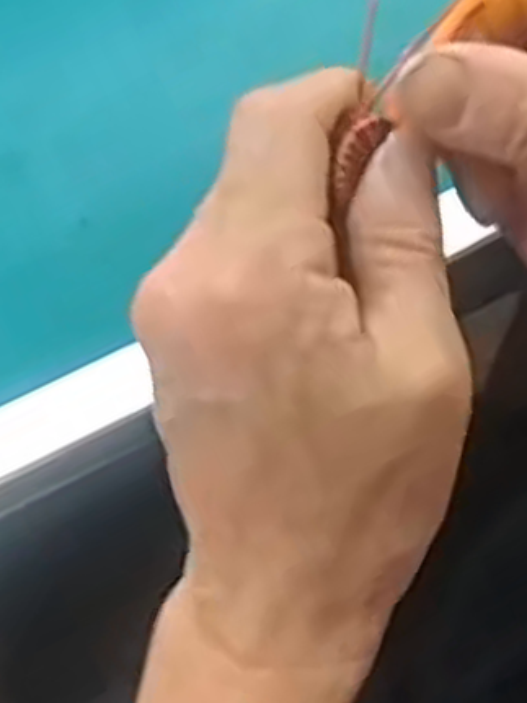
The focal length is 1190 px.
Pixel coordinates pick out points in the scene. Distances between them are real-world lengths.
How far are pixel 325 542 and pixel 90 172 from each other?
0.484 feet

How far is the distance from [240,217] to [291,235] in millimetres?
11

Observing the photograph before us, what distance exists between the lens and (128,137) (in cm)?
34.7

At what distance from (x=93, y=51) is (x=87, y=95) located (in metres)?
0.015

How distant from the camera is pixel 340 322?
0.792 feet

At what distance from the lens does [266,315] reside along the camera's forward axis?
0.777ft

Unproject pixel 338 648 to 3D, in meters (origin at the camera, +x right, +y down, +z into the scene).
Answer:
(0.017, 0.064, 0.260)

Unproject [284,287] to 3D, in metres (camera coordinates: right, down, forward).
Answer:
(0.004, -0.013, 0.237)

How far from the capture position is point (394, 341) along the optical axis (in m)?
0.243

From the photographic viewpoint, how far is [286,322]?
0.777ft

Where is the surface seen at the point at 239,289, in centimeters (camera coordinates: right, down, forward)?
(-0.5, -1.2, 23.7)

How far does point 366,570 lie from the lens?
0.256m

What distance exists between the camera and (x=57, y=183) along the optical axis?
347 mm

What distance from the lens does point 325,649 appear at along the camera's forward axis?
25.9 centimetres

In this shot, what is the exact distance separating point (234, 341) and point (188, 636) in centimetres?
7.7

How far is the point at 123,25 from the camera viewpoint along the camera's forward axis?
35.6cm
